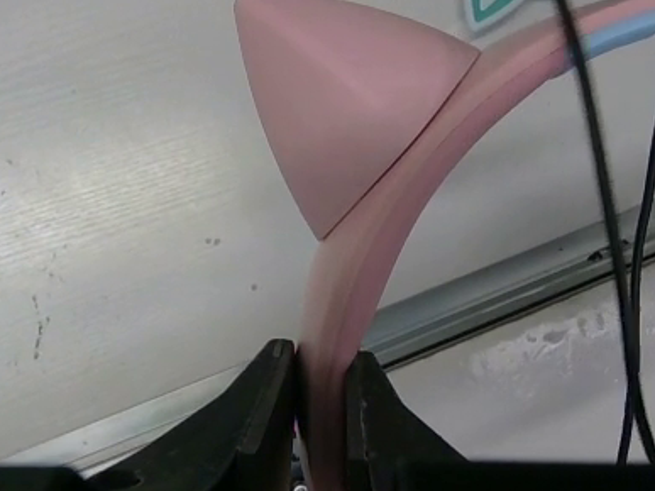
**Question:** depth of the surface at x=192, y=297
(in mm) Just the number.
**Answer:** 439

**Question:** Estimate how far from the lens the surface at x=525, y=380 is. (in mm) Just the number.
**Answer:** 472

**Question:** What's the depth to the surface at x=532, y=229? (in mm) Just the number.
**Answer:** 475

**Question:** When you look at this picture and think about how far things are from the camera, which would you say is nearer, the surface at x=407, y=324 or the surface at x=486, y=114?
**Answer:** surface at x=486, y=114

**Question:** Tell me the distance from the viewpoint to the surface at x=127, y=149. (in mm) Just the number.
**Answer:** 429

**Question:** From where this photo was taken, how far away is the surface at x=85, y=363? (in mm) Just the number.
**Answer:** 430

